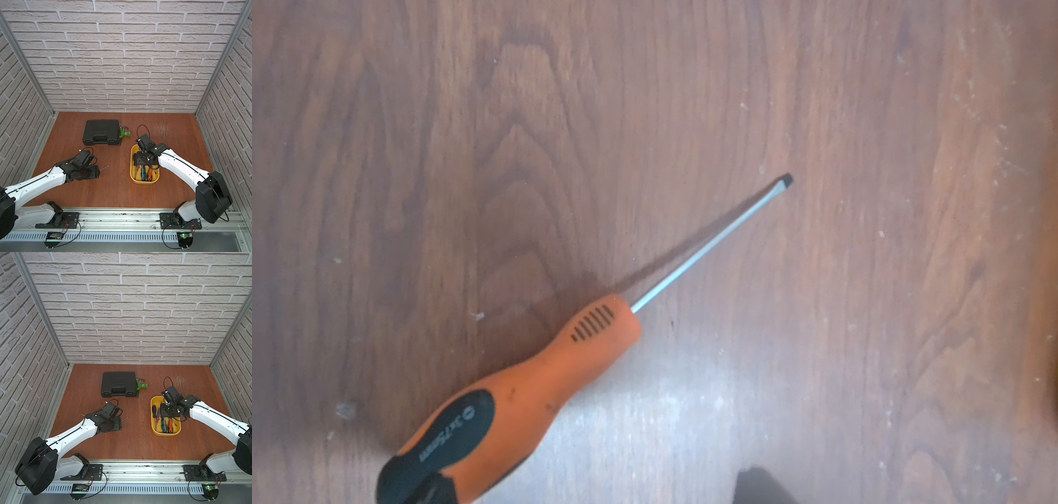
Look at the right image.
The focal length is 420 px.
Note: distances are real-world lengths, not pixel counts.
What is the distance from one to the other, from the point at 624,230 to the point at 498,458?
7.2cm

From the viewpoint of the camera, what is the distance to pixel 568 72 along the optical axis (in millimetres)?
125

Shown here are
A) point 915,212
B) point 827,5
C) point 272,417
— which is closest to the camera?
point 272,417

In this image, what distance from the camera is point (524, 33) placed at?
12.0 centimetres

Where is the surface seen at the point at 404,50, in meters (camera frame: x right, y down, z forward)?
(-0.070, -0.053, 0.108)

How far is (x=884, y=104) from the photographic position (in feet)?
0.55

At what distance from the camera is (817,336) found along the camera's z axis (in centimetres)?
16.9

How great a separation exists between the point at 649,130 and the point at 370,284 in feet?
0.31

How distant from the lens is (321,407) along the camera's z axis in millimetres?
110

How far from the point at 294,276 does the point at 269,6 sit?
0.07m

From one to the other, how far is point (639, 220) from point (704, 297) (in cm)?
3.5

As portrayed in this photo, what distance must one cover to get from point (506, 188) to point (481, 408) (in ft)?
0.19

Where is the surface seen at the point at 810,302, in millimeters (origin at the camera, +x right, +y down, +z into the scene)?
(56, 18, 167)

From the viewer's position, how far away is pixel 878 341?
0.589ft

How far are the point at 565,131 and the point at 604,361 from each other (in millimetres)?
66

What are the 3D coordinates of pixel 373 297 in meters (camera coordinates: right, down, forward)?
(-0.082, 0.012, 0.112)

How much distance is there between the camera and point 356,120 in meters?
0.11

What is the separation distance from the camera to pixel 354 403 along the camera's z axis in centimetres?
11.3

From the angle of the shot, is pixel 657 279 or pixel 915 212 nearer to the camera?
pixel 657 279

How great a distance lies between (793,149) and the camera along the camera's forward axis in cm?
15.7

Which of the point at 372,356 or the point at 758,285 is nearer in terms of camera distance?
the point at 372,356

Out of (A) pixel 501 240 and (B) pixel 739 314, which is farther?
(B) pixel 739 314

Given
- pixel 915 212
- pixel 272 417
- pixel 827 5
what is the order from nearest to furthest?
pixel 272 417 < pixel 827 5 < pixel 915 212
